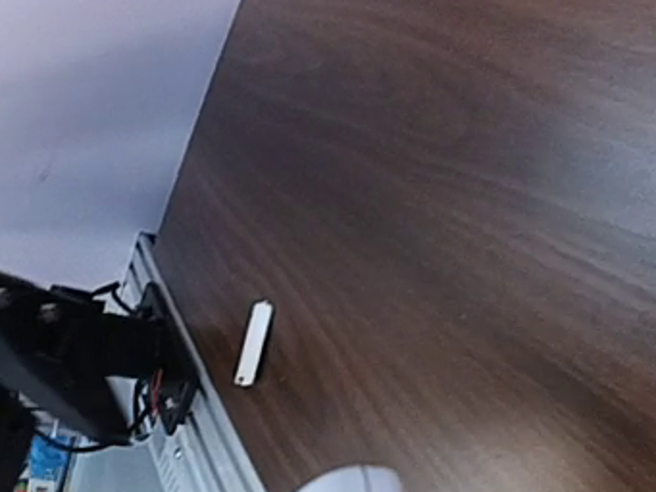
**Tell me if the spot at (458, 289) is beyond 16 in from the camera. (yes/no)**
no

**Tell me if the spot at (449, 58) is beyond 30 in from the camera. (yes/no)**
no

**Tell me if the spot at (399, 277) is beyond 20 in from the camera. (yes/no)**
no

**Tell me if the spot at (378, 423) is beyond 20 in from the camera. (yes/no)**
no

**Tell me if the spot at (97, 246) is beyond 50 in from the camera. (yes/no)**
no

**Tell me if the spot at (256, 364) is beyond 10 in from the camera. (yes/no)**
yes

